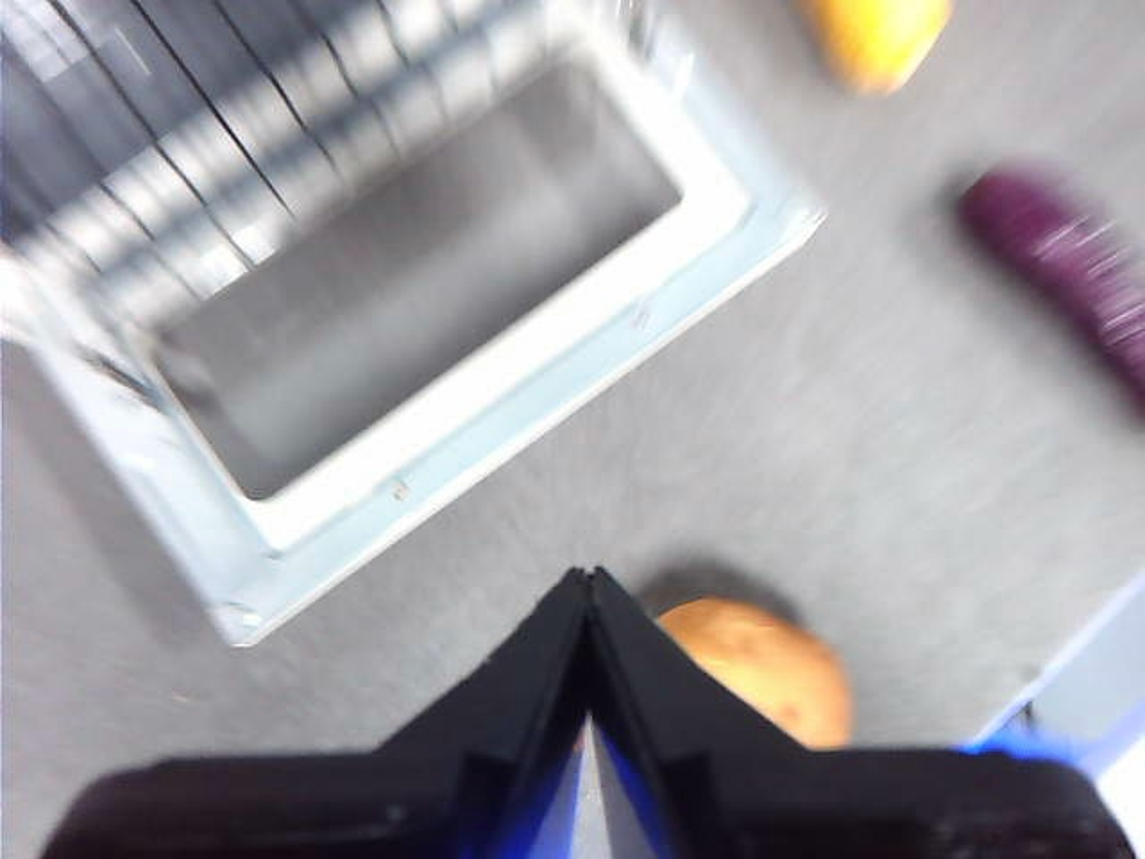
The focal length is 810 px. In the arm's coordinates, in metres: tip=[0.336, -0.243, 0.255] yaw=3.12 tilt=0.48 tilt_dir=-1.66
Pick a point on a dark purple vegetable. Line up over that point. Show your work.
Dark purple vegetable: pixel (1040, 231)
Spot straight below the gripper: (571, 563)
Offset right in the picture ≈ 0.205 m
Offset up in the picture ≈ 0.143 m
Picture right, in the arm's axes = (cos(yaw), sin(yaw)) = (cos(3.12), sin(3.12)) = (-1.000, 0.022)
Picture up, in the arm's axes = (-sin(yaw), cos(yaw)) = (-0.022, -1.000)
Move = offset right * picture right + offset up * picture up = 0.205 * (-1.000, 0.022) + 0.143 * (-0.022, -1.000) = (-0.208, -0.138) m
Target = tip + move = (0.336, -0.243) + (-0.208, -0.138) = (0.128, -0.381) m
Length of the move = sqrt((-0.208)^2 + (-0.138)^2) = 0.250 m
Lined up before moving (within 0.02 m)? 0.250 >= 0.02, so no
